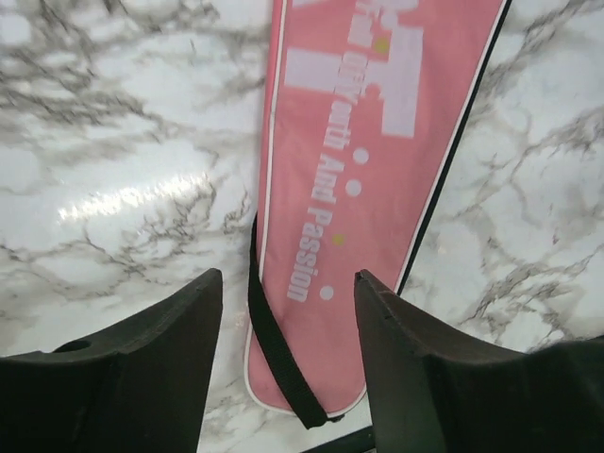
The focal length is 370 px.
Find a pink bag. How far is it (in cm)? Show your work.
Location: (372, 85)
Edge pixels: (261, 160), (427, 221)
Span in pixels = sqrt((427 - 261)^2 + (221 - 160)^2) = 177 px
Physical span ≈ 13.7 cm
Depth = focal length * physical span / span in pixels = 370 * 13.7 / 177 = 28.6 cm
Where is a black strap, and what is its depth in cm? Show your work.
Location: (305, 405)
Edge pixels: (250, 265), (321, 425)
Span in pixels = sqrt((321 - 250)^2 + (425 - 265)^2) = 175 px
Physical span ≈ 13.1 cm
Depth = focal length * physical span / span in pixels = 370 * 13.1 / 175 = 27.7 cm
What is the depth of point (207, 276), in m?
0.14
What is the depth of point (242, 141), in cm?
28.1
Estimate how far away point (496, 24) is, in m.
0.30
